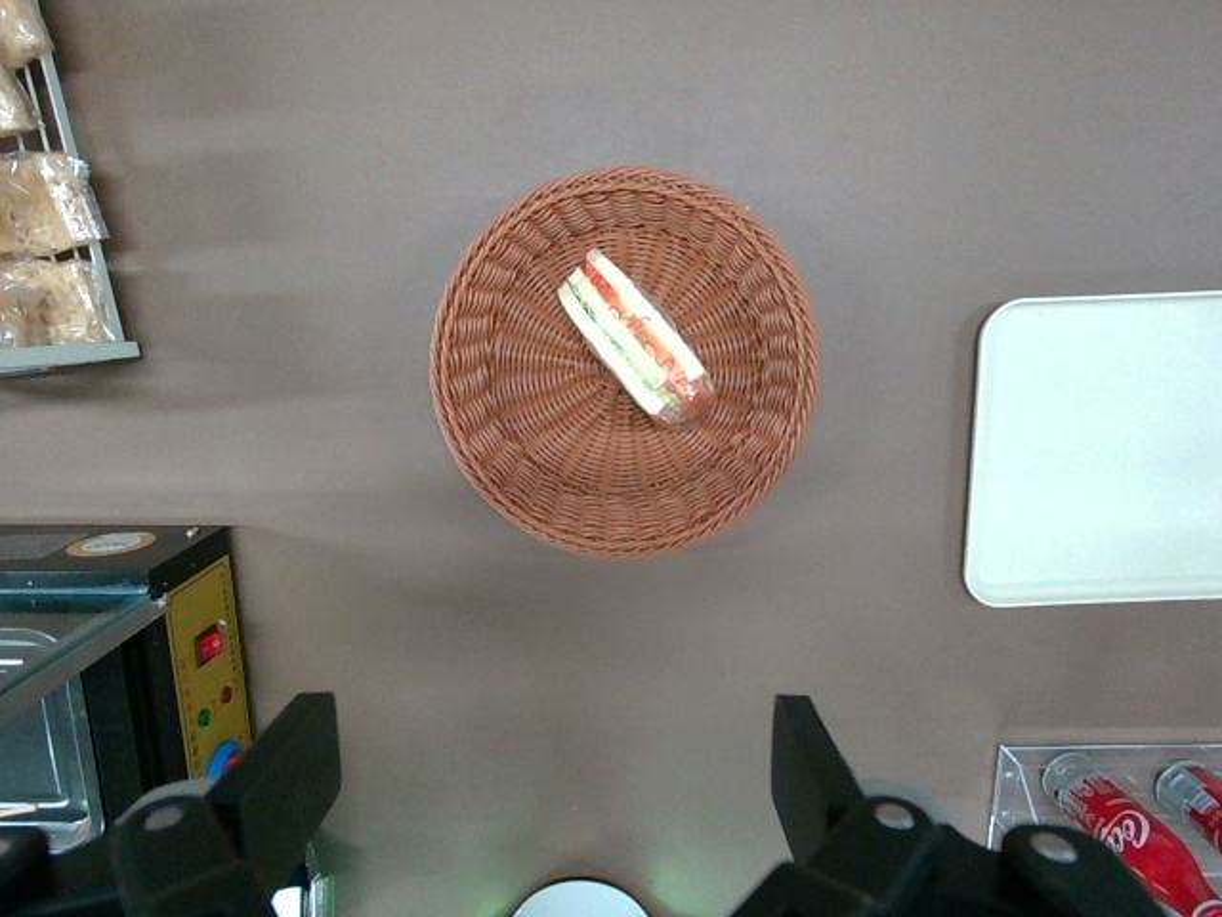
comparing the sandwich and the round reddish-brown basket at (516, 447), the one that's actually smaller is the sandwich.
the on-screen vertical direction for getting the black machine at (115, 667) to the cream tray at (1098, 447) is up
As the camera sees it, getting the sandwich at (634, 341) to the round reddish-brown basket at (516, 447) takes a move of 9.5 cm to the left, 7.0 cm down and 10.7 cm forward.
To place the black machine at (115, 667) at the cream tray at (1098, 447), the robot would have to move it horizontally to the right in the image.
